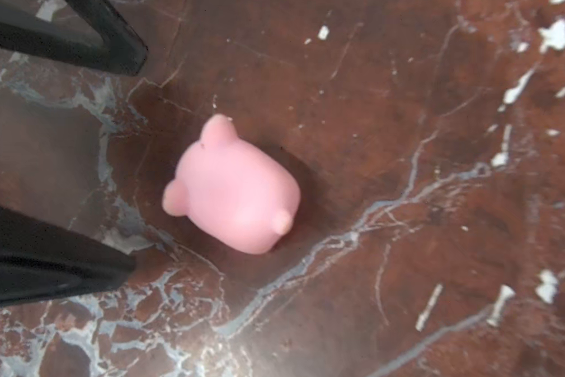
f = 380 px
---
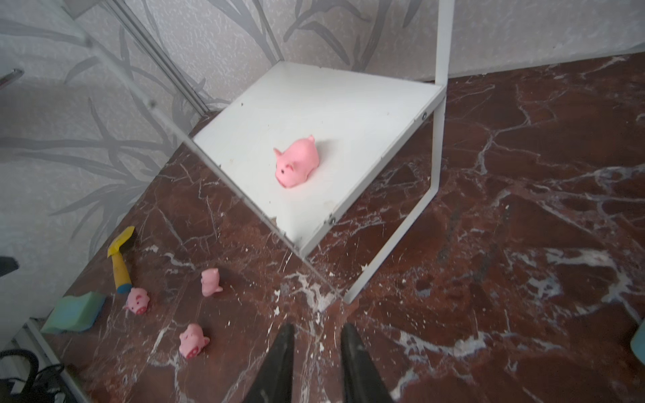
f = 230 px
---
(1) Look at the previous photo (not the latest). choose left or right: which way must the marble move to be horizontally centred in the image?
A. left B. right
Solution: A.
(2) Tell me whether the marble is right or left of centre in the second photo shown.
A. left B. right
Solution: B.
